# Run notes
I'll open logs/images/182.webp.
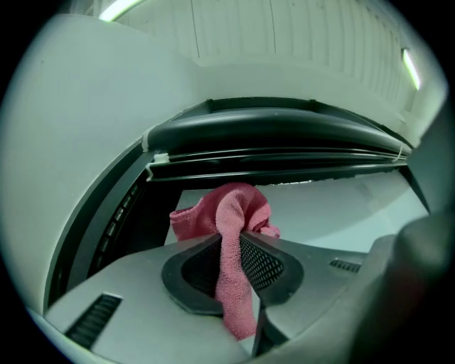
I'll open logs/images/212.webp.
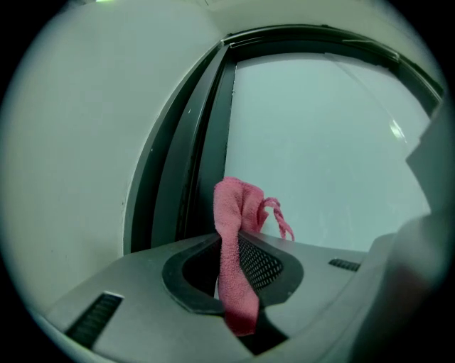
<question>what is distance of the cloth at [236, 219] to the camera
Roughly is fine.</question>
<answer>10 cm</answer>
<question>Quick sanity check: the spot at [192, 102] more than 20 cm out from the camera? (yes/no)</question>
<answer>No</answer>
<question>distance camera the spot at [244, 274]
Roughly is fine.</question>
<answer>9 cm</answer>
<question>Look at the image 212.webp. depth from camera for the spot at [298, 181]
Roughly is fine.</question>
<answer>13 cm</answer>
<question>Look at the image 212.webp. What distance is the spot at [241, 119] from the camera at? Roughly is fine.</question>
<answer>20 cm</answer>
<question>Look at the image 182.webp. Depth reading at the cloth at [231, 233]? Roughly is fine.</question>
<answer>9 cm</answer>
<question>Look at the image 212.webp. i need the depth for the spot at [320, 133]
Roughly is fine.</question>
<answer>13 cm</answer>
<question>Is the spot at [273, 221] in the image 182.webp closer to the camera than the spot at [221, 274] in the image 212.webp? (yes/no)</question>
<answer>No</answer>
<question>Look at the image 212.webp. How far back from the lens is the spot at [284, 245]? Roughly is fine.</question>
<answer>6 cm</answer>
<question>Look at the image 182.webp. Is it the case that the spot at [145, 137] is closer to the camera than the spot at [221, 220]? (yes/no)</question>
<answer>No</answer>
